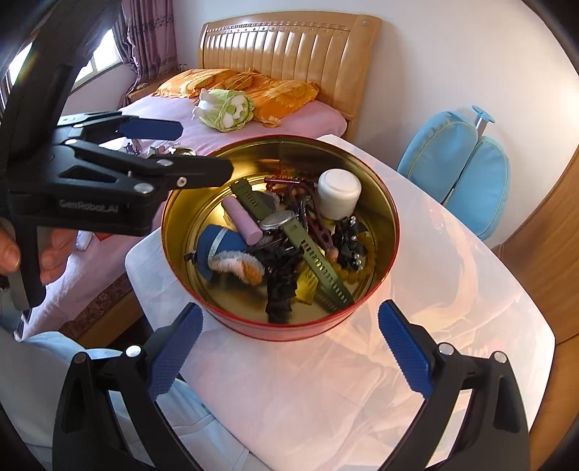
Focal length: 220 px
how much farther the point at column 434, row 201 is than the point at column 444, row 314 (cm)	12
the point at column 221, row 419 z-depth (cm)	17
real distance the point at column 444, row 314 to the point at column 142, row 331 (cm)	107
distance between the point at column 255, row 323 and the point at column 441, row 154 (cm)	75
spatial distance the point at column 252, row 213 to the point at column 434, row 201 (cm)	34
